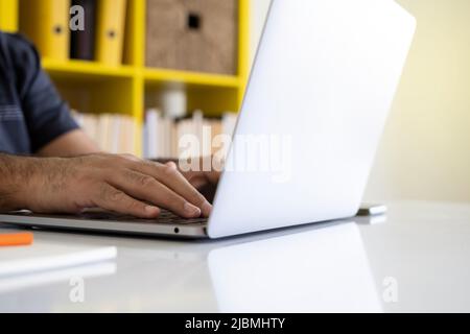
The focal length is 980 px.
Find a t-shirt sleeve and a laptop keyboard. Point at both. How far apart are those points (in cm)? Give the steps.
T-shirt sleeve: at (38, 96), depth ≈ 135.6 cm
Laptop keyboard: at (126, 218), depth ≈ 78.6 cm
Gap in the image plane ≈ 23.3 cm
Depth gap = 135.6 - 78.6 = 57.0 cm
Straight-line distance = sqrt(gap in the image plane^2 + depth gap^2) = sqrt(23.3^2 + 57.0^2) = 61.6 cm
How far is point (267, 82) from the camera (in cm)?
70.4
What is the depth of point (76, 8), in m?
1.62
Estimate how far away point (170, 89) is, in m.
1.93
